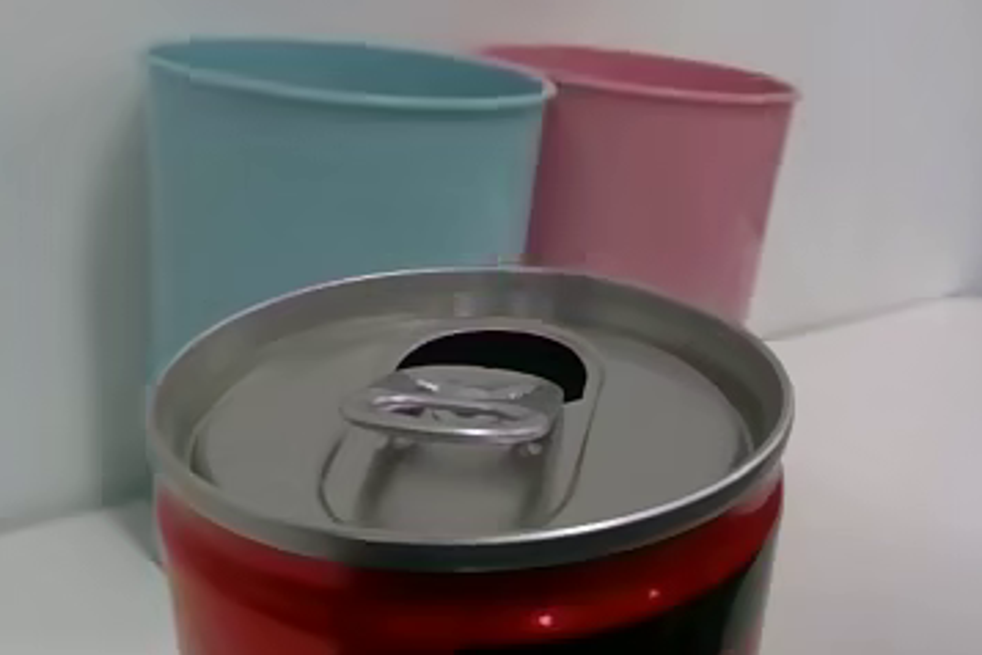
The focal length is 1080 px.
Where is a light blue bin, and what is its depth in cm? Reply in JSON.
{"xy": [248, 172], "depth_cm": 37.5}
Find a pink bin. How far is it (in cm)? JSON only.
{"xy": [683, 180], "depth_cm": 48.5}
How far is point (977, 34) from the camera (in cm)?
87.8
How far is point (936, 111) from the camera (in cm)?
88.2
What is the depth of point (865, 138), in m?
0.831
